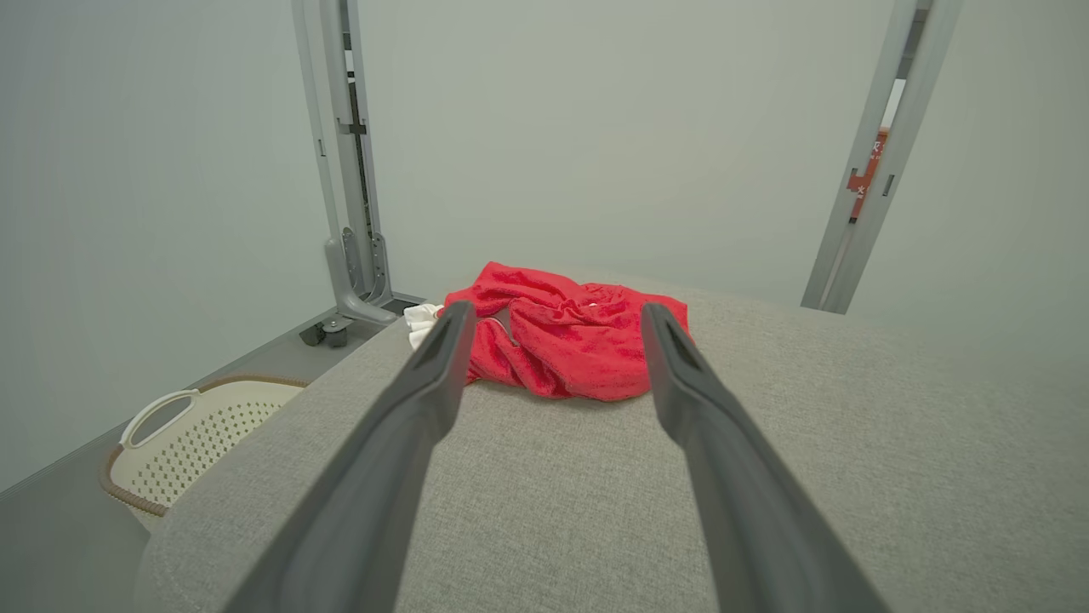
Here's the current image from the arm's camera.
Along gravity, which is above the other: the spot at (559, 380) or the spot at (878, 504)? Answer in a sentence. The one that's higher is the spot at (559, 380).
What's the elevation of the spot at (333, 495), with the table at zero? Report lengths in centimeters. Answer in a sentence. The spot at (333, 495) is 18.0 cm above the table.
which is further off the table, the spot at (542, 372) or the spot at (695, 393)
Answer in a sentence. Of the spot at (542, 372) and the spot at (695, 393), the spot at (695, 393) is higher.
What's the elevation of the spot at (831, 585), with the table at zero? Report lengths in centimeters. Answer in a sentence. Relative to the table, the height of the spot at (831, 585) is 17.7 cm.
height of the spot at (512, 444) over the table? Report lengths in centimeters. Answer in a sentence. The spot at (512, 444) is 0.0 cm above the table.
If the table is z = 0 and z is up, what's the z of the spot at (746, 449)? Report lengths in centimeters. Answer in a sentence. Relative to the table, the height of the spot at (746, 449) is 17.8 cm.
